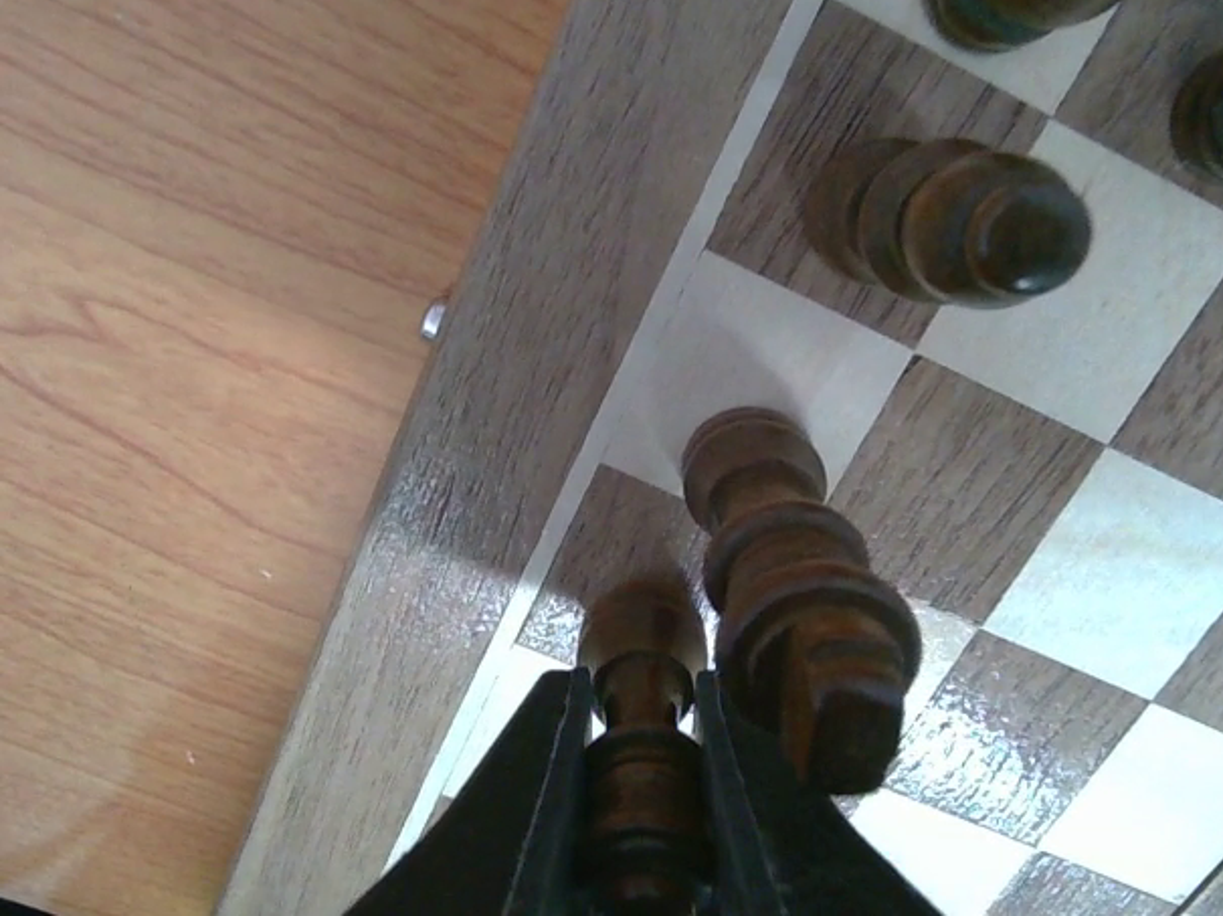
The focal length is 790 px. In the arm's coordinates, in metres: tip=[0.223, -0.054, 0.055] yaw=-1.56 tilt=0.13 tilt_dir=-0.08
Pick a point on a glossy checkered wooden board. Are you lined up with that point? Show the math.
Glossy checkered wooden board: at (1062, 470)
Going straight down, the gripper lands at: (645, 719)
Error right in the image: about 0.055 m
Error up in the image: about 0.025 m
Image right, in the arm's axes = (cos(yaw), sin(yaw)) = (cos(-1.56), sin(-1.56)) = (0.011, -1.000)
Image up, in the arm's axes = (-sin(yaw), cos(yaw)) = (1.000, 0.011)
Move = error right * image right + error up * image up = 0.055 * (0.011, -1.000) + 0.025 * (1.000, 0.011) = (0.026, -0.055) m
Goal = tip + move = (0.223, -0.054) + (0.026, -0.055) = (0.249, -0.109) m
Length of the move = sqrt(0.026^2 + (-0.055)^2) = 0.061 m
Lined up (within 0.02 m)? 0.061 >= 0.02, so no
